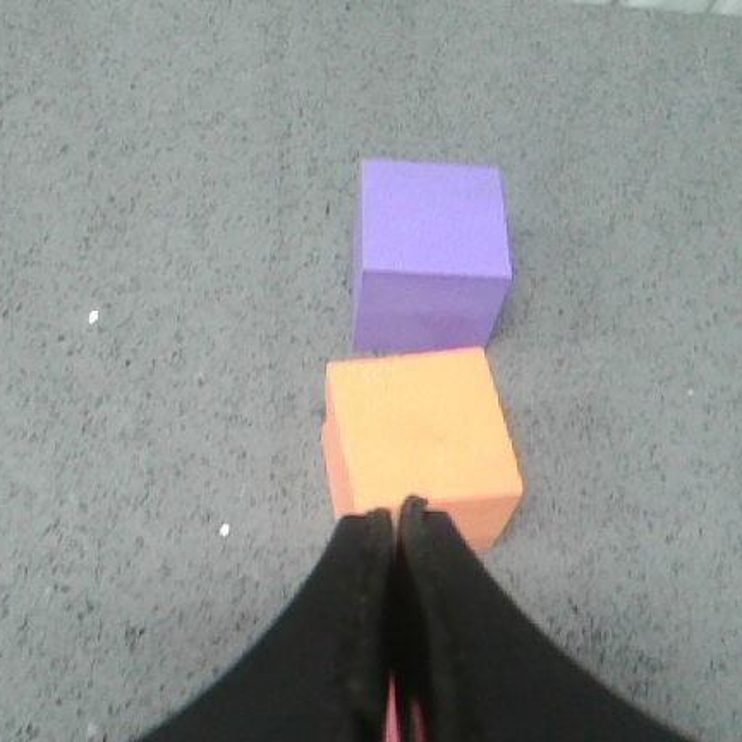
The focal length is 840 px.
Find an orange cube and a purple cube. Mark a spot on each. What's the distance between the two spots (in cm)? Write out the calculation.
Orange cube: at (419, 438), depth ≈ 29.2 cm
Purple cube: at (430, 249), depth ≈ 33.9 cm
Difference across the image ≈ 7.3 cm
Depth difference = 33.9 - 29.2 = 4.7 cm
Total distance = √(difference across the image² + depth difference²) = √(7.3² + 4.7²) = 8.7 cm
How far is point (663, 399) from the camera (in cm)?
38.7
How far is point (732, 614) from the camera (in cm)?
33.6
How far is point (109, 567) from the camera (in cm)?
31.9
